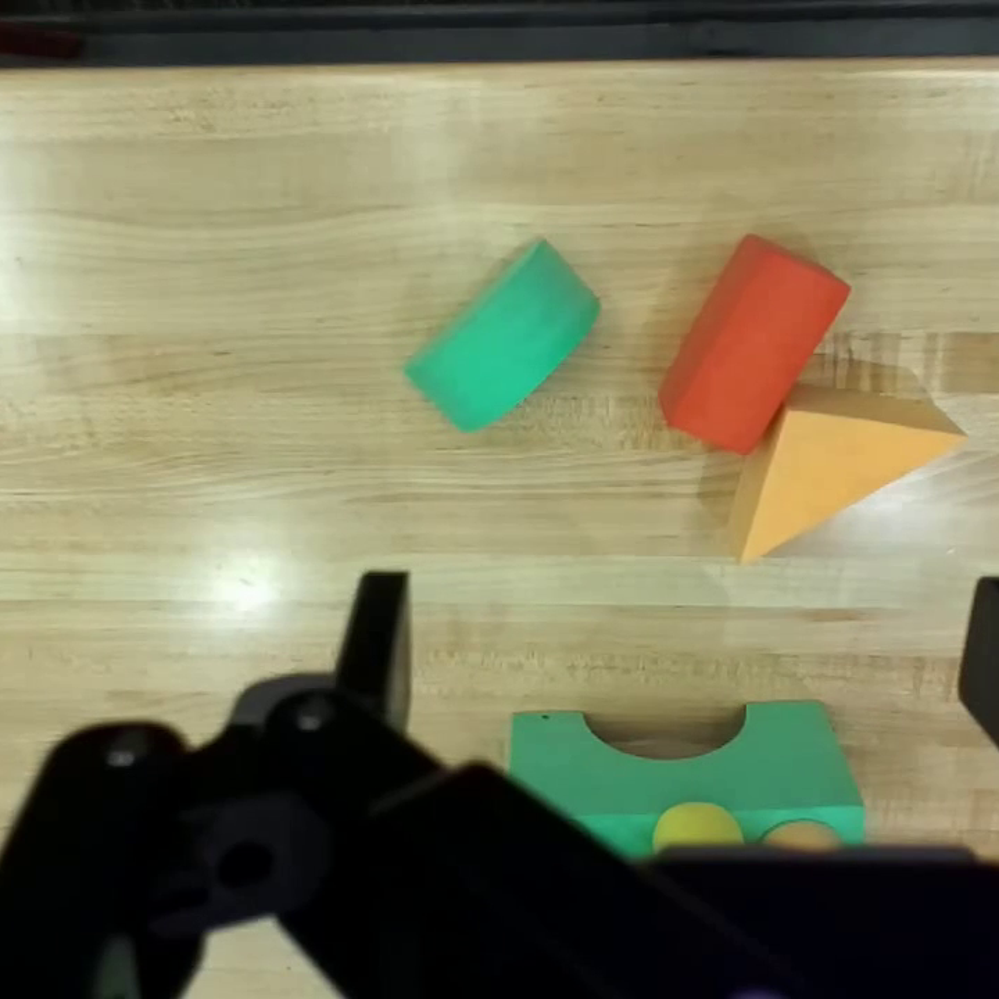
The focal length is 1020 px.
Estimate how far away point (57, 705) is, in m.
0.522
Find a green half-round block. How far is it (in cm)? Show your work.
Location: (518, 330)
Edge pixels: (437, 407), (576, 276)
Span in pixels = √((576 − 437)² + (407 − 276)²) = 191 px
Physical span ≈ 7.7 cm
Distance from the camera = focal length × physical span / span in pixels = 1020 × 7.7 / 191 = 41.1 cm
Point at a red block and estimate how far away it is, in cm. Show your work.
Location: (776, 300)
Edge pixels: (694, 434), (800, 260)
Span in pixels = √((800 − 694)² + (434 − 260)²) = 204 px
Physical span ≈ 7.5 cm
Distance from the camera = focal length × physical span / span in pixels = 1020 × 7.5 / 204 = 37.5 cm
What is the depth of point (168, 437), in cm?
46.1
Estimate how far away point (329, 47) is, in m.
1.360
